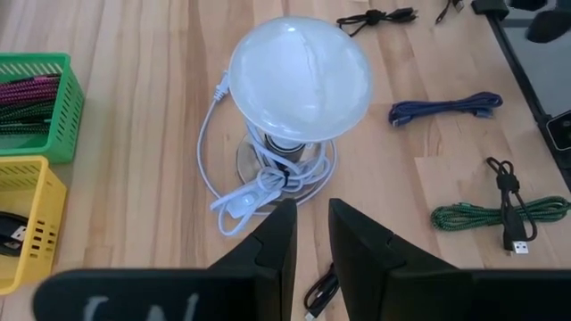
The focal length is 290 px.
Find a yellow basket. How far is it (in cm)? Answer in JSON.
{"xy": [20, 170], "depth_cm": 26.5}
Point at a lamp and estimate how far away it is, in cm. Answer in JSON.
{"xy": [296, 79], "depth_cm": 17.6}
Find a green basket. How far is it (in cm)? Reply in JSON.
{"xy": [20, 65], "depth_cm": 29.8}
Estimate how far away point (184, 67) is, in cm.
37.4
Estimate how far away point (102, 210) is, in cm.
29.7
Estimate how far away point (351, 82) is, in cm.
18.2
